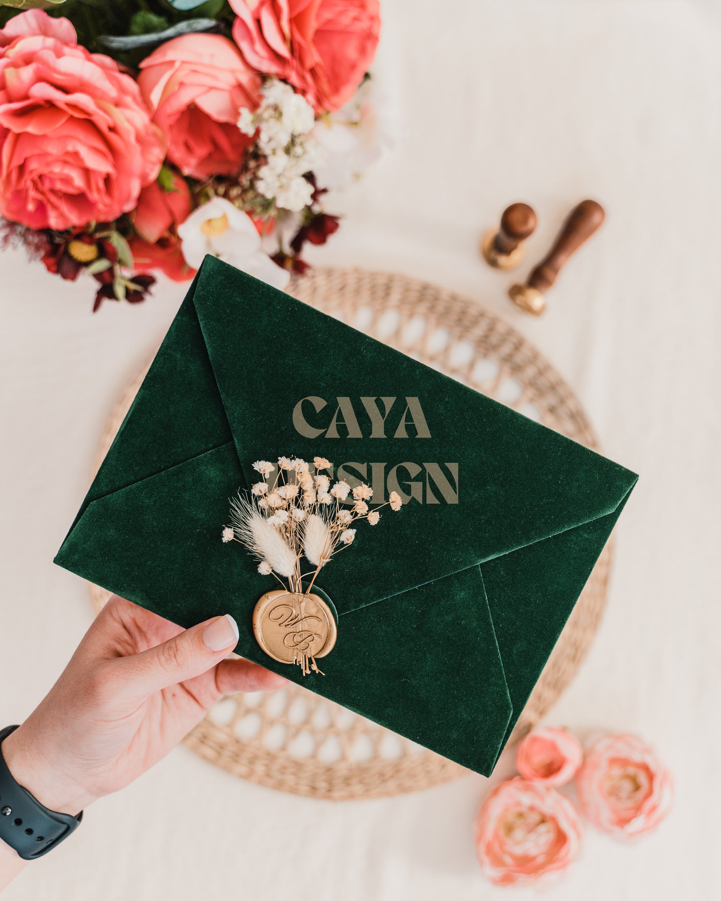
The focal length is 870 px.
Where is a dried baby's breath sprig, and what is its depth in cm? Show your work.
Location: (299, 518)
Opposite edges: (223, 540), (395, 491)
Apparent span = sqrt((395 - 223)^2 + (540 - 491)^2) = 179 px
Physical span ≈ 7.6 cm
Depth = focal length * physical span / apparent span = 870 * 7.6 / 179 = 36.9 cm
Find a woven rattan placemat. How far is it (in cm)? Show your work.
Location: (317, 723)
Opposite edges: (324, 795), (469, 301)
Apparent span = sqrt((469 - 324)^2 + (795 - 301)^2) = 515 px
Physical span ≈ 31.0 cm
Depth = focal length * physical span / apparent span = 870 * 31.0 / 515 = 52.4 cm
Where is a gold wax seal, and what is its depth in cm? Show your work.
Location: (295, 628)
Opposite edges: (256, 604), (331, 650)
Apparent span = sqrt((331 - 256)^2 + (650 - 604)^2) = 88 px
Physical span ≈ 3.9 cm
Depth = focal length * physical span / apparent span = 870 * 3.9 / 88 = 38.6 cm
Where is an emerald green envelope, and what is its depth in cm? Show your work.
Location: (402, 572)
Opposite edges: (136, 396), (564, 621)
Apparent span = sqrt((564 - 136)^2 + (621 - 396)^2) = 484 px
Physical span ≈ 21.4 cm
Depth = focal length * physical span / apparent span = 870 * 21.4 / 484 = 38.5 cm
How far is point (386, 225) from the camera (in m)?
0.545
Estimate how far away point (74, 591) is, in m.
0.535
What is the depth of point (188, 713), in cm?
46.9
